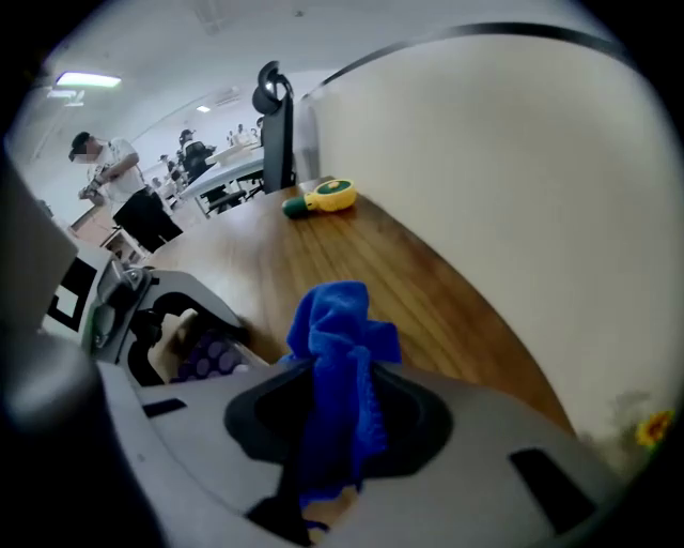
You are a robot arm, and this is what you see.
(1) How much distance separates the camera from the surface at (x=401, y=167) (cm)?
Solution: roughly 21.2 centimetres
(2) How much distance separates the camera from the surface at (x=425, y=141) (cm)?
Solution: roughly 15.4 centimetres
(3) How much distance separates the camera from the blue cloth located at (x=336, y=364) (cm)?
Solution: roughly 8.7 centimetres
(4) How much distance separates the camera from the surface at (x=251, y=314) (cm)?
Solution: roughly 17.3 centimetres
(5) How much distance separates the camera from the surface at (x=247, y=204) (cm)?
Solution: roughly 38.1 centimetres
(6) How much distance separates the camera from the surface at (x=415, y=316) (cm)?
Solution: roughly 15.8 centimetres
